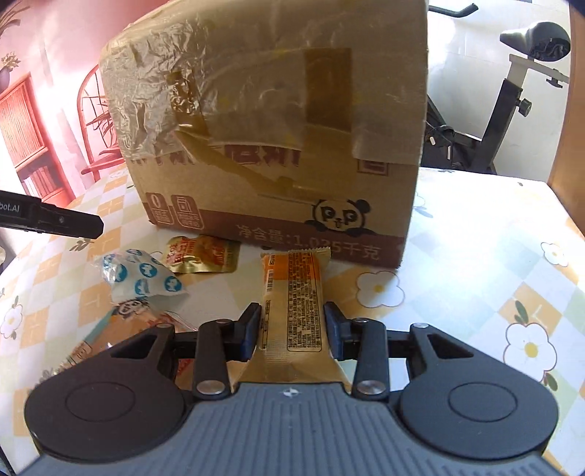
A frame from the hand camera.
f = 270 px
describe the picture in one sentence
A black gripper is at an orange and gold wrapped packet on a floral checked tablecloth, with other small packets and a big cardboard box behind it.
Report the depth value at the spot at pixel <132, 44>. A rough figure will do.
16 cm
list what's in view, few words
cardboard box, wrapped packets, floral tablecloth, red chair, exercise bike, black gripper
Relative to the spot at pixel <414, 354>, how far back does the spot at pixel <355, 252> sit? A rough figure will do.
15 cm
Depth to the long orange foil snack bar at <294, 293>, please. A rough figure will do.
14 cm
So how far is the spot at pixel <83, 168> from the long orange foil snack bar at <294, 293>? A rough figure will do.
99 cm
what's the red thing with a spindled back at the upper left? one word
chair
